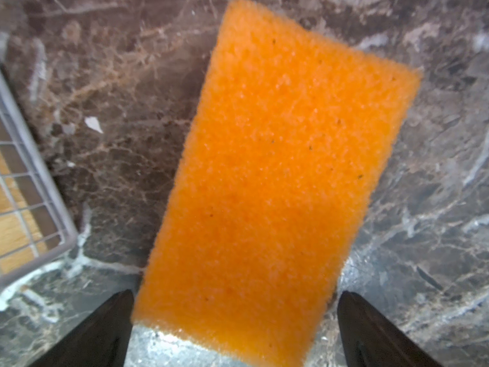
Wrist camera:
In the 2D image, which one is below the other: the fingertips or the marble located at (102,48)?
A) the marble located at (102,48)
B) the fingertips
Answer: B
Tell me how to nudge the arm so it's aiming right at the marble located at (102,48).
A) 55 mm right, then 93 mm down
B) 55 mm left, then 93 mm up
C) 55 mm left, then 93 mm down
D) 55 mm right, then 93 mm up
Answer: B
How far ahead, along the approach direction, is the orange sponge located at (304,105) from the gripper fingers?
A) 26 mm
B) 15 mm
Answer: B
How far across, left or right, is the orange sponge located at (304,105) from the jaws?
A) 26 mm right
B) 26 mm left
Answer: A
